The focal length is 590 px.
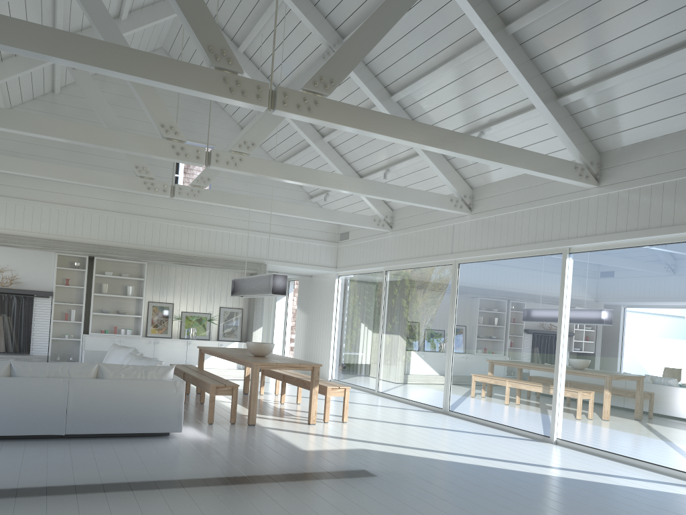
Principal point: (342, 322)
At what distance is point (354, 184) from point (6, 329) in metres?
7.06

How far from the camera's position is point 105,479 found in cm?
439

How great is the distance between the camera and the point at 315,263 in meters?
12.8

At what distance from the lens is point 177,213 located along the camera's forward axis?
11.5 metres

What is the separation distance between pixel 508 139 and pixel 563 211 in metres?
1.19

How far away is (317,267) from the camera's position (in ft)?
42.1

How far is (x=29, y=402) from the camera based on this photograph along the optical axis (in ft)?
17.8

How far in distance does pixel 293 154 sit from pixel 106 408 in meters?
7.32

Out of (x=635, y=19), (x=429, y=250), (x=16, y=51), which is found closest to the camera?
(x=16, y=51)

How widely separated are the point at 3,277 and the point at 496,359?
8304 mm

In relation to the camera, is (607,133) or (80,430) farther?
(607,133)

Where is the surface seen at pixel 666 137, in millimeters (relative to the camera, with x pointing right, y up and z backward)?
(3355, 1921, -6129)

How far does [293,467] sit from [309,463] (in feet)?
0.84

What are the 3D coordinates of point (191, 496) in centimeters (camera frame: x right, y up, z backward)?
(-106, -122, -414)

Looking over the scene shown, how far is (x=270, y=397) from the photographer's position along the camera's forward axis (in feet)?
32.0

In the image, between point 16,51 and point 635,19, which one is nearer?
point 16,51

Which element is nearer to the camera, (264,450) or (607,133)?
(264,450)

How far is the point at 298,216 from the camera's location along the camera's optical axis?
1018cm

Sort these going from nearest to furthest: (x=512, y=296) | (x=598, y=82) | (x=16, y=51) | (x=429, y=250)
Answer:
(x=16, y=51), (x=598, y=82), (x=512, y=296), (x=429, y=250)

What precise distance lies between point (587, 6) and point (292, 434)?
17.1 feet

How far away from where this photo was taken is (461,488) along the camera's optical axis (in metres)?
4.86

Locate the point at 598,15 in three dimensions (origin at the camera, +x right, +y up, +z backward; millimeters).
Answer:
(2389, 2869, -5520)

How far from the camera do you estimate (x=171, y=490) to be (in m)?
4.25
